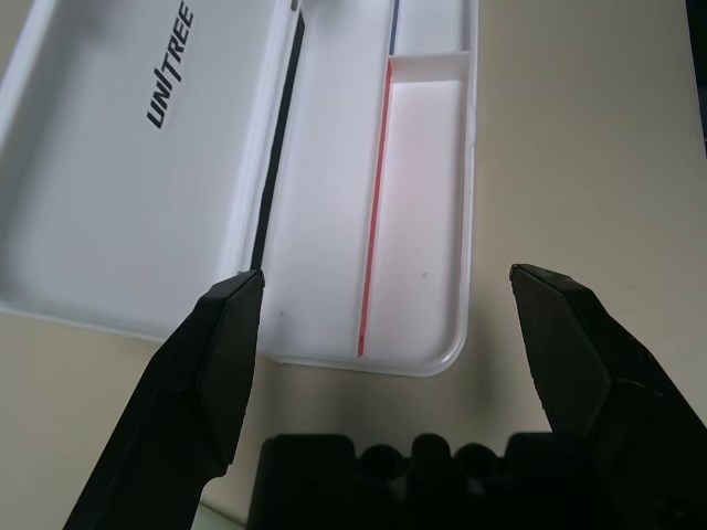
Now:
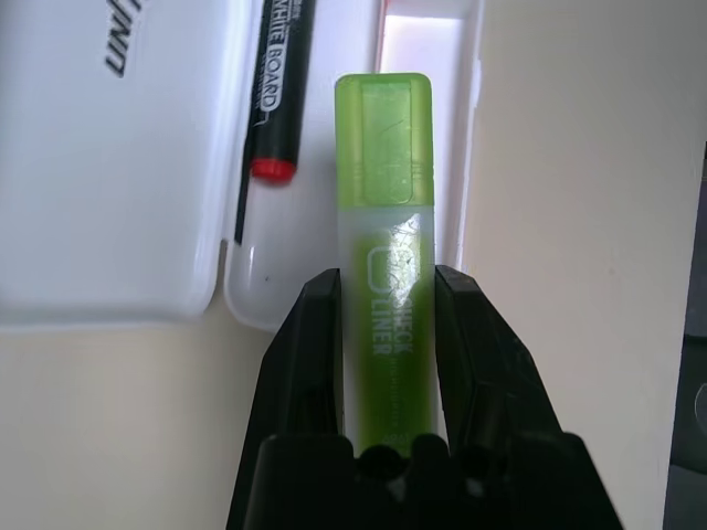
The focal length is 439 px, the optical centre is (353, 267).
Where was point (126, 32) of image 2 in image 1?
[167, 95]
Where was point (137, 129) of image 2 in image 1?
[170, 172]
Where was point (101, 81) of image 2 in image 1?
[142, 130]
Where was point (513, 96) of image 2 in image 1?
[513, 139]
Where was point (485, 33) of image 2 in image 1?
[481, 91]
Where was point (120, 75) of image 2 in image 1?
[159, 129]
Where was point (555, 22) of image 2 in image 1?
[545, 76]
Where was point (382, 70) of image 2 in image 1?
[390, 127]
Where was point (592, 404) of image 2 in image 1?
hidden
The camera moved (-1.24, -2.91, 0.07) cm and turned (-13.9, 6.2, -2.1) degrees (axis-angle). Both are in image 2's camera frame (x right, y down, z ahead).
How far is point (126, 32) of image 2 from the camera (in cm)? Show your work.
In image 1: (167, 95)
Lens distortion: small
With the camera's turn undone = (167, 95) rotated by (13.9, -6.2, 2.1) degrees = (85, -69)
Shift in y = -69 - 32 = -101 px
Pixels from centre = -69 - 267 = -336 px
Depth = (focal length × move down - pixels from centre × move ahead) / shift = (439 × (-2.91) - (-336) × 0.07) / (-101) = (-1277.49 - (-23.52)) / (-101) = -1253.97 / (-101) = 12.4 cm
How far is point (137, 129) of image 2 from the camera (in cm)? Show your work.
In image 1: (170, 172)
Lens distortion: small
With the camera's turn undone = (170, 172) rotated by (13.9, -6.2, 2.1) degrees = (97, 33)
Shift in y = 33 - 129 = -96 px
Pixels from centre = 33 - 267 = -234 px
Depth = (focal length × move down - pixels from centre × move ahead) / shift = (439 × (-2.91) - (-234) × 0.07) / (-96) = (-1277.49 - (-16.38)) / (-96) = -1261.11 / (-96) = 13.1 cm
